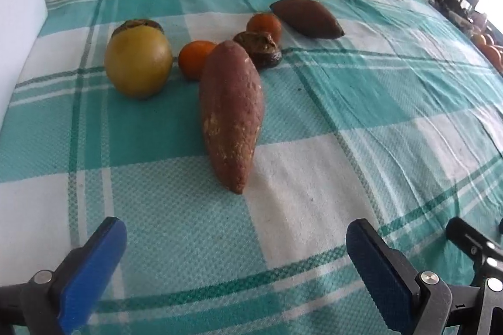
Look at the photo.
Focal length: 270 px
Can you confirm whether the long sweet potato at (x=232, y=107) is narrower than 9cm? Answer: Yes.
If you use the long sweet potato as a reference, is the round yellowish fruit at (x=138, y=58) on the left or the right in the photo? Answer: Left.
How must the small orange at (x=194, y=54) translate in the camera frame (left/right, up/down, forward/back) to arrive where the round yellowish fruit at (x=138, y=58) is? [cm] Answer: 3.1cm to the left / 1.1cm down / 3.0cm back.
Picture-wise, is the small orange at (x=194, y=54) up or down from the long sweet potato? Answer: Up.
